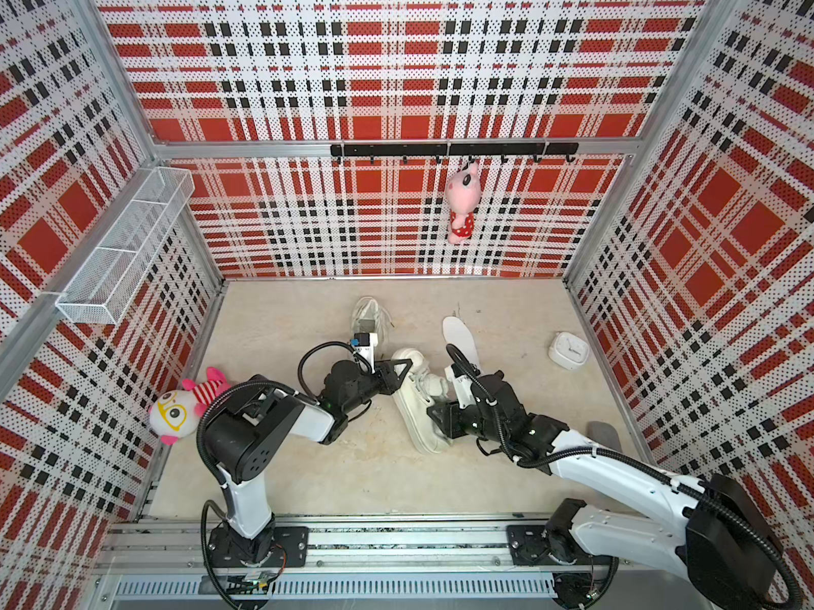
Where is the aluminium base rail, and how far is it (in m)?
(346, 566), 0.741 m
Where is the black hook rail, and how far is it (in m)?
(435, 149), 0.902 m
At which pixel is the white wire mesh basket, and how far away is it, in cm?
(100, 290), 69.9 cm
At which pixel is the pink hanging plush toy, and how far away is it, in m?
(462, 190), 0.914 m
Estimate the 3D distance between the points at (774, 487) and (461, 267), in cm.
87.4
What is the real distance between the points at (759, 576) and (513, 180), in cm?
88.8
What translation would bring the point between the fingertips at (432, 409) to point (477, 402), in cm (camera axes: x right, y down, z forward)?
5.2, -5.9, -18.1
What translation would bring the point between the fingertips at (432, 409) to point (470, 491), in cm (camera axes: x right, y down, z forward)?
8.3, 18.1, 0.0
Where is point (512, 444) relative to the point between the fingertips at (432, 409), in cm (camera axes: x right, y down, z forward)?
10.0, 0.2, -21.3
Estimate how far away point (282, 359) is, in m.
1.049
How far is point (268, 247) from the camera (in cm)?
119.4
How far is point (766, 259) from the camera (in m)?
0.641
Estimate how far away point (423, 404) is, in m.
0.839
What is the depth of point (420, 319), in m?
1.144
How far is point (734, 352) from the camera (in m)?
0.697
